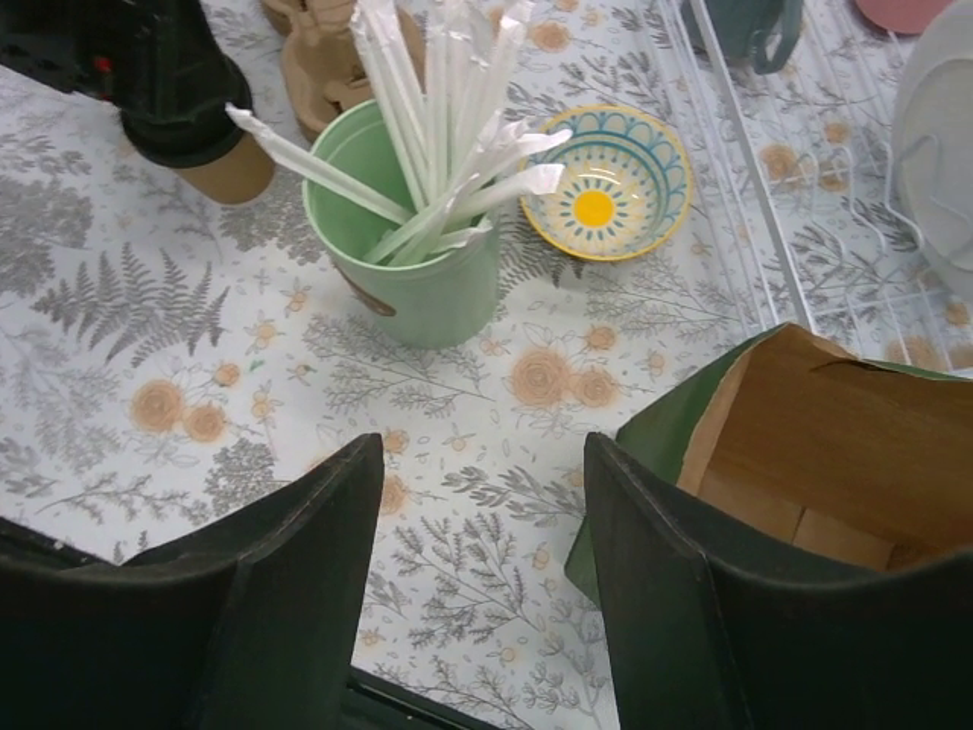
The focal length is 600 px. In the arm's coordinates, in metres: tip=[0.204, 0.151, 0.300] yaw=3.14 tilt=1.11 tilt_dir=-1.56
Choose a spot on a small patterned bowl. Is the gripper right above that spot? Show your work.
Small patterned bowl: pixel (619, 201)
Spot straight below the gripper: (500, 494)
Error right in the picture ≈ 0.095 m
Error up in the picture ≈ 0.223 m
Picture right, in the arm's axes = (cos(yaw), sin(yaw)) = (cos(3.14), sin(3.14)) = (-1.000, 0.002)
Picture up, in the arm's axes = (-sin(yaw), cos(yaw)) = (-0.002, -1.000)
Move = error right · picture right + error up · picture up = 0.095 · (-1.000, 0.002) + 0.223 · (-0.002, -1.000) = (-0.095, -0.223) m
New position = tip + move = (0.204, 0.151) + (-0.095, -0.223) = (0.109, -0.072) m
Distance to move = √((-0.095)² + (-0.223)²) = 0.242 m
Lined up (within 0.02 m)? 0.242 ≥ 0.02, so no
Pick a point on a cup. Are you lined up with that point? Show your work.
Cup: pixel (431, 304)
Spot straight below the gripper: (500, 494)
Error right in the picture ≈ -0.040 m
Error up in the picture ≈ 0.108 m
Picture right, in the arm's axes = (cos(yaw), sin(yaw)) = (cos(3.14), sin(3.14)) = (-1.000, 0.002)
Picture up, in the arm's axes = (-sin(yaw), cos(yaw)) = (-0.002, -1.000)
Move = error right · picture right + error up · picture up = -0.040 · (-1.000, 0.002) + 0.108 · (-0.002, -1.000) = (0.040, -0.108) m
New position = tip + move = (0.204, 0.151) + (0.040, -0.108) = (0.244, 0.043) m
Distance to move = √(0.040² + (-0.108)²) = 0.115 m
Lined up (within 0.02 m)? 0.115 ≥ 0.02, so no
